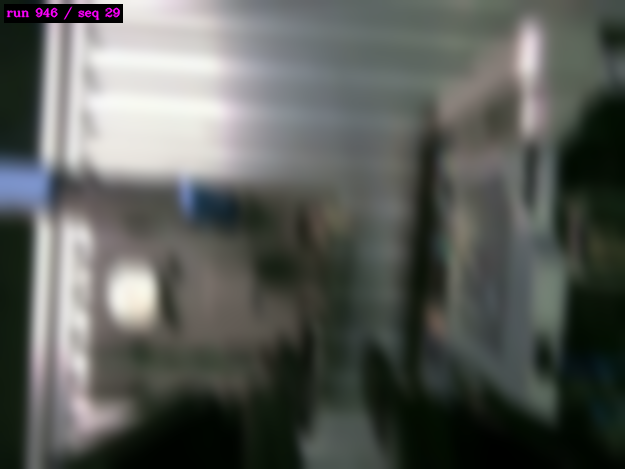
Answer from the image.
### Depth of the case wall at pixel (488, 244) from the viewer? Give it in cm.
24 cm

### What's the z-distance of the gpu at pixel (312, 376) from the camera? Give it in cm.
27 cm

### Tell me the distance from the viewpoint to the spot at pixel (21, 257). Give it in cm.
123 cm

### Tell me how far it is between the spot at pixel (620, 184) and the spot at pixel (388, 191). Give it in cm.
21 cm

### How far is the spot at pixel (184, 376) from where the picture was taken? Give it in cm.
35 cm

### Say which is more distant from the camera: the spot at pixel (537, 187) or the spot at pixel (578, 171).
the spot at pixel (578, 171)

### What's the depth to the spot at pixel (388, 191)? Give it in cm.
35 cm

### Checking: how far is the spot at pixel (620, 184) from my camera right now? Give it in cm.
34 cm

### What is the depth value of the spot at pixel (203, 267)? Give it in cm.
35 cm

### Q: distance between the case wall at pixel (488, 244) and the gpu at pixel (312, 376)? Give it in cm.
15 cm

